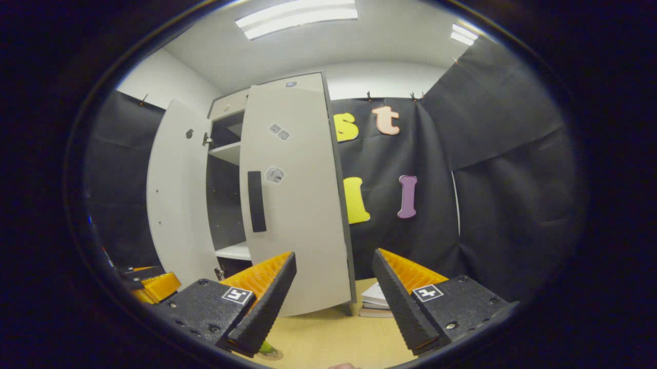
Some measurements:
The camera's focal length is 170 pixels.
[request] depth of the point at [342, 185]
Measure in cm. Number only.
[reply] 46.7
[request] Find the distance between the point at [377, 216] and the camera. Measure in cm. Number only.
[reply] 96.1
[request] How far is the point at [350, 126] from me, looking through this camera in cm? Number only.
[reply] 108.2
